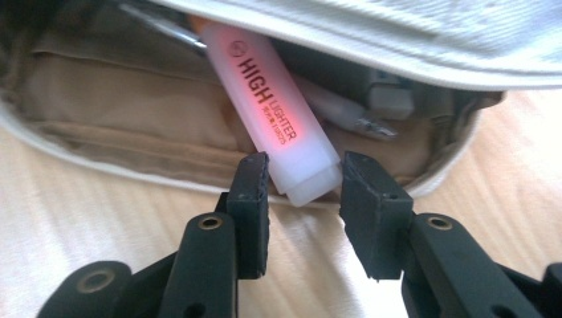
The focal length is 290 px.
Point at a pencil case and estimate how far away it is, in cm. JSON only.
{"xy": [115, 102], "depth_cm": 13.0}
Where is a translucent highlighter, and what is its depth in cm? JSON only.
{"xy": [288, 135], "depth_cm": 9.5}
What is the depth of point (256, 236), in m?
0.072
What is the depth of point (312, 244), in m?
0.119
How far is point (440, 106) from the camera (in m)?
0.127
